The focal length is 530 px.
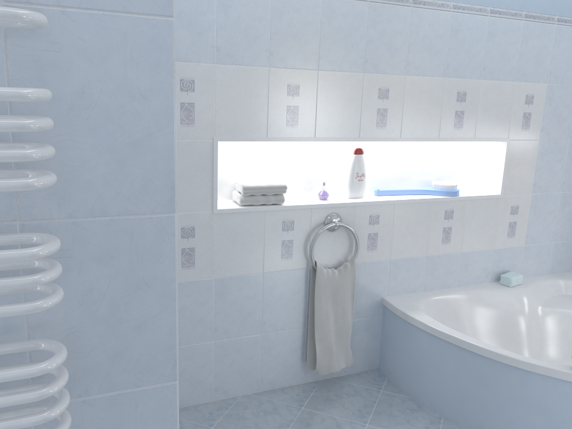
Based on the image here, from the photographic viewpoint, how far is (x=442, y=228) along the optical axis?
3.05 m

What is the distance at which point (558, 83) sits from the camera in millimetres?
3162

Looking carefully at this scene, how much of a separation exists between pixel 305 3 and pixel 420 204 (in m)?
1.24

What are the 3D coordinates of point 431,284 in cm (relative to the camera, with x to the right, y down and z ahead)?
(86, 41, 312)

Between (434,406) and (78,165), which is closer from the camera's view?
(78,165)

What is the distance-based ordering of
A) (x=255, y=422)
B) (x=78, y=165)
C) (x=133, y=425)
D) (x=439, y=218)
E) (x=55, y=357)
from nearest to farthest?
(x=55, y=357) < (x=78, y=165) < (x=133, y=425) < (x=255, y=422) < (x=439, y=218)

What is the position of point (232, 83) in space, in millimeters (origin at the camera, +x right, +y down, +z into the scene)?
(-241, -593, 2391)

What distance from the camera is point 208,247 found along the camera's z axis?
99.1 inches

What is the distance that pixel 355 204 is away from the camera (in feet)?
9.12

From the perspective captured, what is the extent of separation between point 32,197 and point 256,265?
71.8 inches

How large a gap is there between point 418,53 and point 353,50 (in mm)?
386

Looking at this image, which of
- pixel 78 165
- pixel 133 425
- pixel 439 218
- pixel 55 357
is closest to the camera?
pixel 55 357

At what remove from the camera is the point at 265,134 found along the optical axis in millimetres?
2505

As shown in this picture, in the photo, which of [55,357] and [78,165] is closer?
[55,357]

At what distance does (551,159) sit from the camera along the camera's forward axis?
3.28 metres

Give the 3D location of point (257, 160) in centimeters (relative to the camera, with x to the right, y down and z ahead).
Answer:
(-15, -28, 272)

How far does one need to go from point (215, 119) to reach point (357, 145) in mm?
897

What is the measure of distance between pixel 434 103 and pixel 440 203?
563 millimetres

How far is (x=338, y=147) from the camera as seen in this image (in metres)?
2.89

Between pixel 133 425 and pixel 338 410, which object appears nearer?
pixel 133 425

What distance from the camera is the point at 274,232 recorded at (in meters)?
2.64

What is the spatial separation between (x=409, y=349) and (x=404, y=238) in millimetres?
603

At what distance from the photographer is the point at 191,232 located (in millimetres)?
2470
